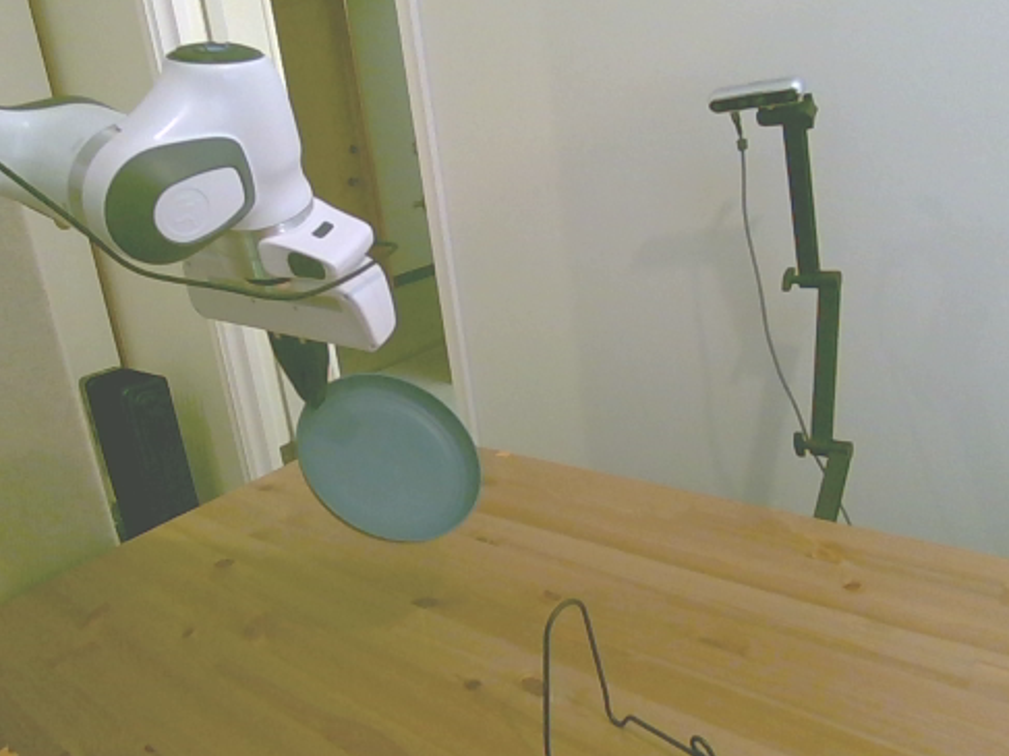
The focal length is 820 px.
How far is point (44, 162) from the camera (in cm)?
58.3
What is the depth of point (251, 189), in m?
0.601
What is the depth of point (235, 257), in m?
0.660
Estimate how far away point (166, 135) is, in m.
0.556
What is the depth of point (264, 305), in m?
0.723
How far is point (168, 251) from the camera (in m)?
0.569
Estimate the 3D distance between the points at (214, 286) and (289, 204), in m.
0.139
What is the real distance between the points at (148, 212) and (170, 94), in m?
0.088
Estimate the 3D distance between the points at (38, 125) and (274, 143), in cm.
16.6
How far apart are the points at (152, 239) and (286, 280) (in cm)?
14.6
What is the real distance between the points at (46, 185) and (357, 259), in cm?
22.8
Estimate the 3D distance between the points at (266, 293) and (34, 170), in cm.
20.0
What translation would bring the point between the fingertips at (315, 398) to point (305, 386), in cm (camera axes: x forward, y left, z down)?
-1.8, 0.6, -1.3
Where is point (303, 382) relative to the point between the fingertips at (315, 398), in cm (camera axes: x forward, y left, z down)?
-2.3, 0.7, -1.8
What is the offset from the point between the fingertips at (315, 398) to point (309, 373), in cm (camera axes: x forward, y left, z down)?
-3.8, -0.2, -2.6
